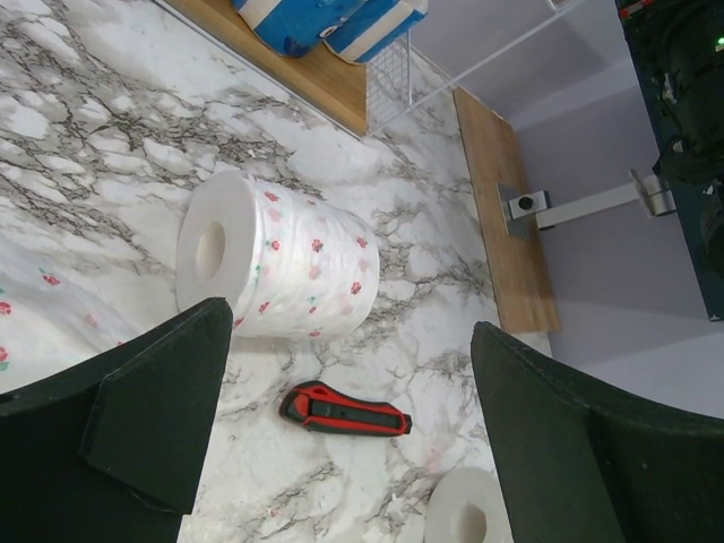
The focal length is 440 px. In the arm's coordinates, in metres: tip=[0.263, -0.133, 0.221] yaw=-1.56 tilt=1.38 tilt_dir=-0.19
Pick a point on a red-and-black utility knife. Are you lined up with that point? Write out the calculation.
Red-and-black utility knife: at (312, 406)
Spot straight below the gripper: (118, 398)
Error right in the image ≈ 0.145 m
Error up in the image ≈ 0.007 m
Image right, in the arm's axes = (cos(yaw), sin(yaw)) = (cos(-1.56), sin(-1.56)) = (0.011, -1.000)
Image up, in the arm's axes = (-sin(yaw), cos(yaw)) = (1.000, 0.011)
Move = error right · image right + error up · image up = 0.145 · (0.011, -1.000) + 0.007 · (1.000, 0.011) = (0.009, -0.145) m
Goal = tip + move = (0.263, -0.133) + (0.009, -0.145) = (0.272, -0.278) m
Distance to move = √(0.009² + (-0.145)²) = 0.145 m
Lined up (within 0.02 m)? 0.145 ≥ 0.02, so no
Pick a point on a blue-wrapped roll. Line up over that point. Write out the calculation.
Blue-wrapped roll: at (290, 25)
Spot straight below the gripper: (118, 398)
Error right in the image ≈ 0.058 m
Error up in the image ≈ 0.347 m
Image right, in the arm's axes = (cos(yaw), sin(yaw)) = (cos(-1.56), sin(-1.56)) = (0.011, -1.000)
Image up, in the arm's axes = (-sin(yaw), cos(yaw)) = (1.000, 0.011)
Move = error right · image right + error up · image up = 0.058 · (0.011, -1.000) + 0.347 · (1.000, 0.011) = (0.348, -0.054) m
Goal = tip + move = (0.263, -0.133) + (0.348, -0.054) = (0.611, -0.187) m
Distance to move = √(0.348² + (-0.054)²) = 0.352 m
Lined up to begin with (within 0.02 m)? 0.352 ≥ 0.02, so no
